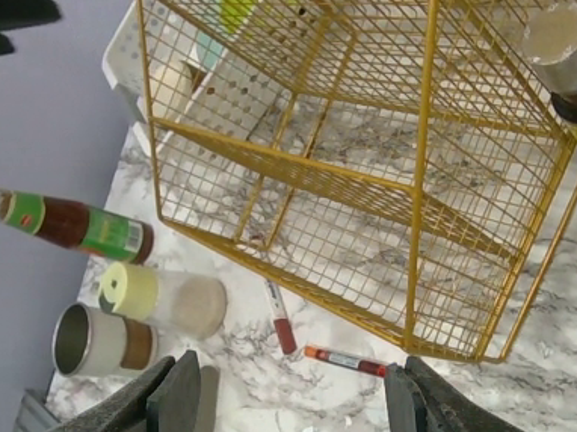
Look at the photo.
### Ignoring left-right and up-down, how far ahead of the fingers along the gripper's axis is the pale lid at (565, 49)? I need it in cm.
14.4 centimetres

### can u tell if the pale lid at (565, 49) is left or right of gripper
right

